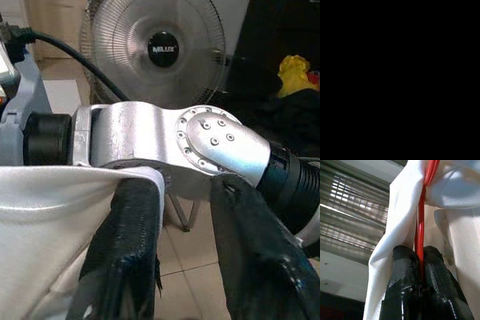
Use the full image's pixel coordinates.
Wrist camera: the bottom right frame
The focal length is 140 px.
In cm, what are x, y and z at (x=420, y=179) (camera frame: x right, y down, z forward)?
(1.3, -3.7, 8.1)

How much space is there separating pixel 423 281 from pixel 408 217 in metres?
0.04

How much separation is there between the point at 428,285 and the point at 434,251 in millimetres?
27

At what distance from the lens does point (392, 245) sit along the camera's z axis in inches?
3.68

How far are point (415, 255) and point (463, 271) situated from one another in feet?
0.12

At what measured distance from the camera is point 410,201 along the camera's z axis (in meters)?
0.09

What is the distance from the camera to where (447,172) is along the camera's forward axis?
82 millimetres

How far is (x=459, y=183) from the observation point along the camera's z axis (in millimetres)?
85

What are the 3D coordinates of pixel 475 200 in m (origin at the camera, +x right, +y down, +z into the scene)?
(0.052, -0.027, 0.091)

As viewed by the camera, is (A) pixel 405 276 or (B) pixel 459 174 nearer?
(A) pixel 405 276

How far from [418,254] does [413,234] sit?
0.02 meters

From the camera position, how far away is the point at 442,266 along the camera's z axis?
0.07m

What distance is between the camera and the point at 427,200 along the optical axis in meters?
0.09

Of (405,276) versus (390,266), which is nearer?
(405,276)

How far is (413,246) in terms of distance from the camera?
103mm

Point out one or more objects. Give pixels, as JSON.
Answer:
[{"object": "red hanger", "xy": [421, 227]}]

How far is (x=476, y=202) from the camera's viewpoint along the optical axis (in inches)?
3.58
